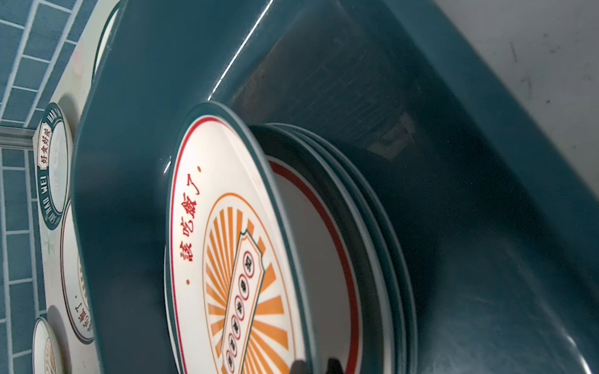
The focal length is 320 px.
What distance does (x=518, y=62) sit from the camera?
0.389 feet

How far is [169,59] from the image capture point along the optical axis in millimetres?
210

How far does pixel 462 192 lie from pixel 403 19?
0.08m

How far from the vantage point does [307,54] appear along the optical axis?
7.18 inches

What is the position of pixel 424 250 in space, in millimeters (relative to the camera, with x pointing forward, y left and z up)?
(138, -56, -27)

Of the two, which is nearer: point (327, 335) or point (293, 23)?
point (327, 335)

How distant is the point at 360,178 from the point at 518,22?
8.2 centimetres

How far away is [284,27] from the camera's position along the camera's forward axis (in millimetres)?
191

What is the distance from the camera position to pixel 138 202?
0.27 meters

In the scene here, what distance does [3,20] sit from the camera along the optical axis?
0.46 meters

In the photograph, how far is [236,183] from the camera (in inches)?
6.21

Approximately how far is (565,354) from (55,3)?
620 mm

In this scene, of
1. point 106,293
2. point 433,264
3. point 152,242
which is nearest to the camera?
point 433,264

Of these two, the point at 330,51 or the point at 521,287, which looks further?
the point at 330,51

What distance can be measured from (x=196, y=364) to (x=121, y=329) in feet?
0.20

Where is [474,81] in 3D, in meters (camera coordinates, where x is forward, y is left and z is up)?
(0.064, -0.036, 0.020)

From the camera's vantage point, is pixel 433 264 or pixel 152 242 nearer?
pixel 433 264

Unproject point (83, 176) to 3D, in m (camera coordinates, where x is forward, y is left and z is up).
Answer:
(0.243, 0.161, 0.007)

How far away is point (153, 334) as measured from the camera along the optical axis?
228 millimetres

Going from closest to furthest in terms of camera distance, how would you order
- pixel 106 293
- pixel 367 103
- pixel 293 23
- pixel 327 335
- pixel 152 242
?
pixel 327 335, pixel 367 103, pixel 293 23, pixel 106 293, pixel 152 242

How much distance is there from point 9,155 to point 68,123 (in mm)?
320

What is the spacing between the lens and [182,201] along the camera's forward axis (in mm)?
207
